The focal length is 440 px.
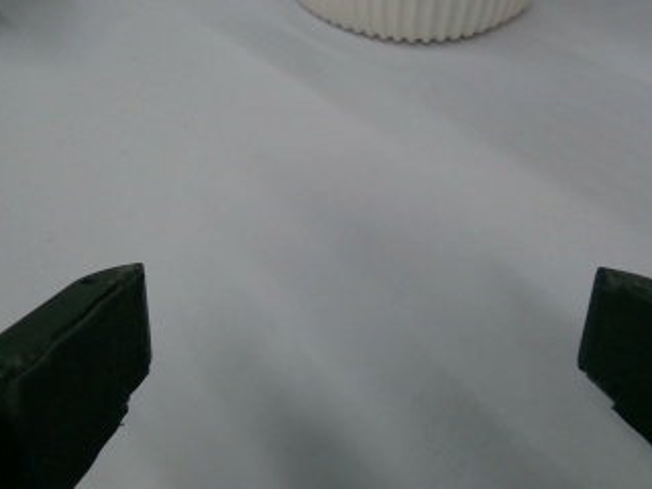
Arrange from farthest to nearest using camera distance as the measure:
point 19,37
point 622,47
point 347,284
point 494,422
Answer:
point 19,37, point 622,47, point 347,284, point 494,422

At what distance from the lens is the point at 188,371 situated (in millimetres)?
133

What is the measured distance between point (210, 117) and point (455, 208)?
116 mm

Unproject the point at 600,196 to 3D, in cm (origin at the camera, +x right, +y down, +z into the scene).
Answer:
(9.8, -1.7, 15.8)

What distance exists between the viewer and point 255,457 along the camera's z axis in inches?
4.64

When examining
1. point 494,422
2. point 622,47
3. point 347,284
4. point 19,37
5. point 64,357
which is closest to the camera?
point 64,357

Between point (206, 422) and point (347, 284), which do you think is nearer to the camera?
point (206, 422)

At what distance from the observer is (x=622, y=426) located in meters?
0.116

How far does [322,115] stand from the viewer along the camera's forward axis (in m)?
0.195

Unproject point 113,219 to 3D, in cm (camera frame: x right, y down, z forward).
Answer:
(-8.3, -1.0, 17.0)

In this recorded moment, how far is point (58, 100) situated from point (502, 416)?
0.238m

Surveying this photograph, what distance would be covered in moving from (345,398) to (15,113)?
213 mm

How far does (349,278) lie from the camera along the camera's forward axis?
147 millimetres

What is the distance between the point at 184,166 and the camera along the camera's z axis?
184 mm

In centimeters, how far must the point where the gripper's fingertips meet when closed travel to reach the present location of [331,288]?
3.4

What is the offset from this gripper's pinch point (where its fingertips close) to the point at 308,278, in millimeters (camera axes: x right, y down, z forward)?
(-13, 5, 36)

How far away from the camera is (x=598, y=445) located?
113mm

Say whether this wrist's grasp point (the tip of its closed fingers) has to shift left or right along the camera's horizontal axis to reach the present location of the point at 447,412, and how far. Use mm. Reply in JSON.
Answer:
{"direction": "right", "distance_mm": 26}

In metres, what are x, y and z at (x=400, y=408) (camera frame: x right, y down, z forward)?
(0.020, 0.045, 0.122)

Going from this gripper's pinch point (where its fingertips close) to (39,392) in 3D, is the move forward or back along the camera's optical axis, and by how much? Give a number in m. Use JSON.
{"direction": "back", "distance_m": 0.055}

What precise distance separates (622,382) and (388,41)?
7.64 inches

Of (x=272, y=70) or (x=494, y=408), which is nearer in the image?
(x=494, y=408)

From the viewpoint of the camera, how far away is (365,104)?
0.197 m

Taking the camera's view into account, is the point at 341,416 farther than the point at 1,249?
No

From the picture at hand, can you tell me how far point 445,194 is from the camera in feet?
0.539

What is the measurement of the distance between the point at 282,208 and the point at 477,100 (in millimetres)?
99

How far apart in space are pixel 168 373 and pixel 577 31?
0.239 meters
